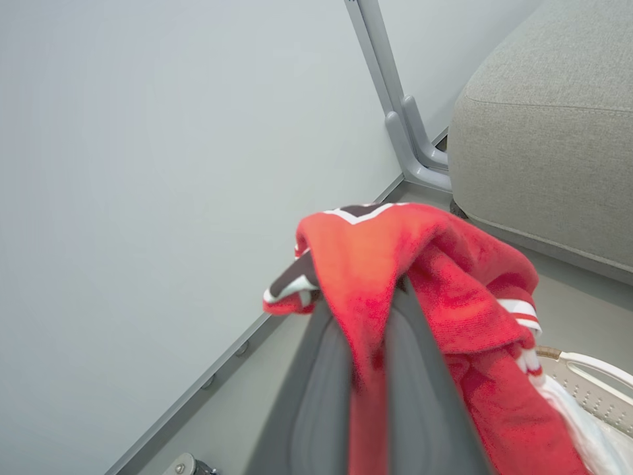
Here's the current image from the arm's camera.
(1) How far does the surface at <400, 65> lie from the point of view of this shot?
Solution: About 71.6 centimetres.
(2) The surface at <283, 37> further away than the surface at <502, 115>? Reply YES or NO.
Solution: YES.
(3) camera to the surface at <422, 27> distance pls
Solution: About 71.2 centimetres.
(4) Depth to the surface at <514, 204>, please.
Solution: About 47.4 centimetres.
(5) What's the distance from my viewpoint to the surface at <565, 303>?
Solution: About 50.6 centimetres.
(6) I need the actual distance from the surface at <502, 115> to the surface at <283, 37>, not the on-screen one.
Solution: About 38.0 centimetres.
